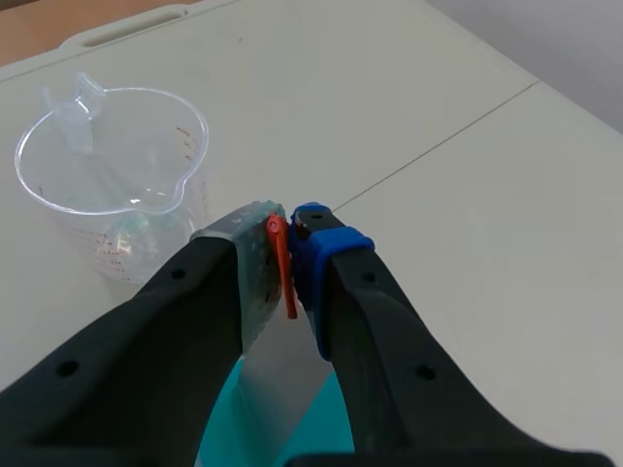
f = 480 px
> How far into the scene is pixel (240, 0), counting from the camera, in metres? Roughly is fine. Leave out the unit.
0.47
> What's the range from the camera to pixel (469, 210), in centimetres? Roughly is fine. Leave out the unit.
35
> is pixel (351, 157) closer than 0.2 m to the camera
Nope.
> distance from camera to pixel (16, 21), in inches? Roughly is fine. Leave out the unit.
30
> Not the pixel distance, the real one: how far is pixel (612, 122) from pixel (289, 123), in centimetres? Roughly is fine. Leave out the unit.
41
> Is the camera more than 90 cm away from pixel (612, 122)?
Nope.
